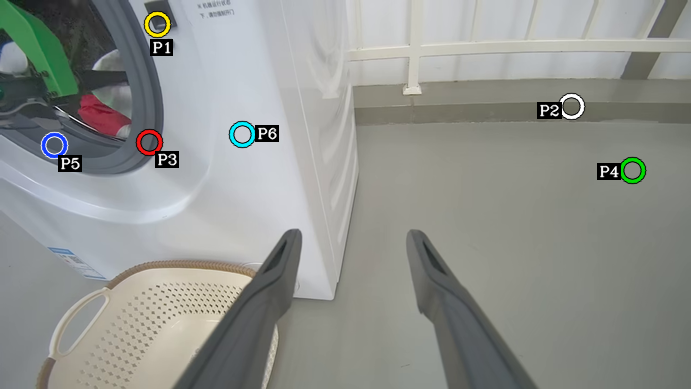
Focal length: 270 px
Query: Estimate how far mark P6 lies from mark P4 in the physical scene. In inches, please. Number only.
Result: 41.4
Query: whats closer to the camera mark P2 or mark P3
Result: mark P3
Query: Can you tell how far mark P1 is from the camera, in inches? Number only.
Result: 9.2
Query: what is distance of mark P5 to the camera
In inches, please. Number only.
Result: 14.6
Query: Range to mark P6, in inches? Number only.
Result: 11.0
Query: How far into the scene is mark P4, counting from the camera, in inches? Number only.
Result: 28.6
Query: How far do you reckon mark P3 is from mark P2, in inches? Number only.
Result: 49.5
